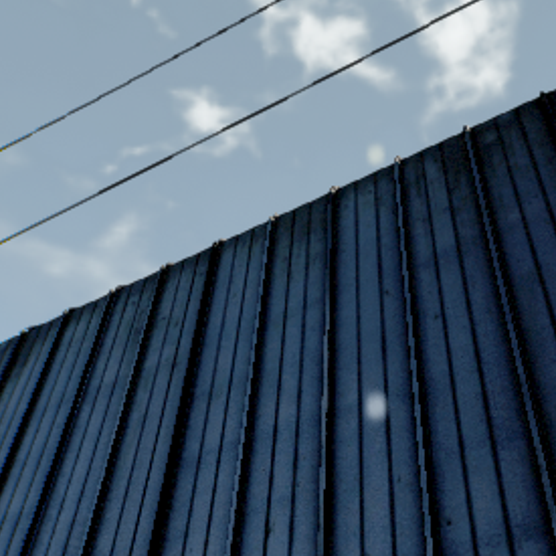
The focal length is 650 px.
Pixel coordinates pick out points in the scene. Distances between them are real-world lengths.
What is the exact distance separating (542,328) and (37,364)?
1148 centimetres

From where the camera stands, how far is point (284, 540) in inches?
335

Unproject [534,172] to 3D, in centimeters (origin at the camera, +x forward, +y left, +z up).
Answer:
(980, -412, 168)

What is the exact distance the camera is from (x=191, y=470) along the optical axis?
1038cm

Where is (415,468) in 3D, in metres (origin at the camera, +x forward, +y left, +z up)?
(7.95, -1.74, -2.37)

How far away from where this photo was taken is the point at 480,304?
8.88m

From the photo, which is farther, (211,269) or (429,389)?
(211,269)

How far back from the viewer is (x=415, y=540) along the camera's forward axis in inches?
291

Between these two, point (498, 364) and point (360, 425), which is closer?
point (498, 364)

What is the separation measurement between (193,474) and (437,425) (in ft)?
13.5

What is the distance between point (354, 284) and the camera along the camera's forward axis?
10.7m

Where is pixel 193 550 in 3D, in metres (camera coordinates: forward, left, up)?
(9.35, 1.11, -3.78)

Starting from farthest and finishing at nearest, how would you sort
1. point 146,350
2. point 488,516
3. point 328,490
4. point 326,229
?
point 146,350, point 326,229, point 328,490, point 488,516

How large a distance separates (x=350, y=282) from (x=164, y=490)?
432cm

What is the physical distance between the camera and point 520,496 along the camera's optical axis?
692cm

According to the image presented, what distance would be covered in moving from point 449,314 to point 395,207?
9.54 feet

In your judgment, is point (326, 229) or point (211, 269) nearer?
point (326, 229)

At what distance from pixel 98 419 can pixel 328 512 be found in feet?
19.3

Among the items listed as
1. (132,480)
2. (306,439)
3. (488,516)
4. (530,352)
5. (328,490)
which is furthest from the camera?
(132,480)

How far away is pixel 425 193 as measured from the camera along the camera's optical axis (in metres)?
11.1

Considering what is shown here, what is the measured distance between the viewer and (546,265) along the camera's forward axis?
8.57 meters

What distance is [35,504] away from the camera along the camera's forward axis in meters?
12.0

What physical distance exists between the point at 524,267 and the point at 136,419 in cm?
724
